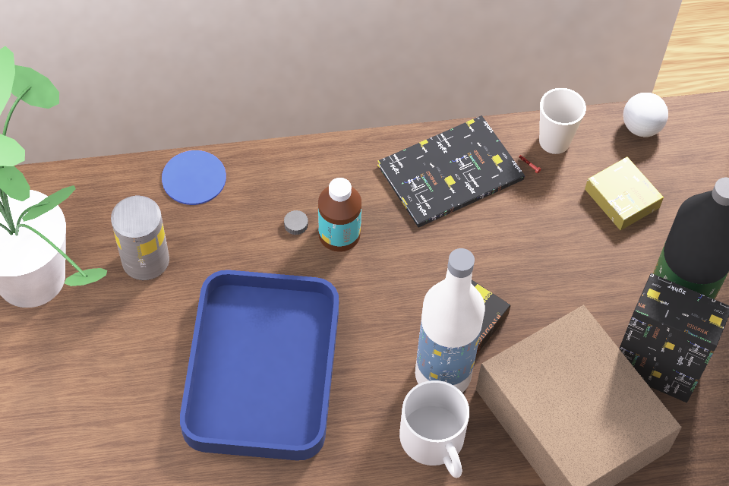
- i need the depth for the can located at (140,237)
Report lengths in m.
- 1.84 m
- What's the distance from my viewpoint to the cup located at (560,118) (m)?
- 2.06 m
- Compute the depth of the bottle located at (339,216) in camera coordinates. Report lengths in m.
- 1.89 m
